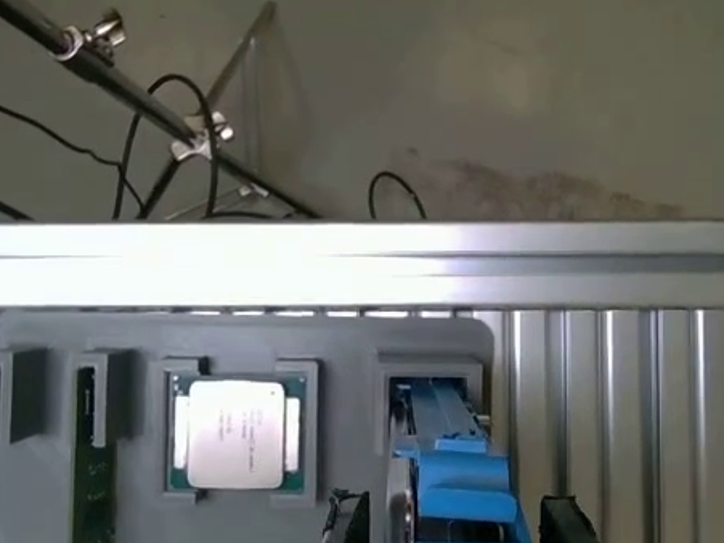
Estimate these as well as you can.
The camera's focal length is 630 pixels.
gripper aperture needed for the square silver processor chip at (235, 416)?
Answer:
38 millimetres
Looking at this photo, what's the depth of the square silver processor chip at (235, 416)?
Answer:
245 millimetres
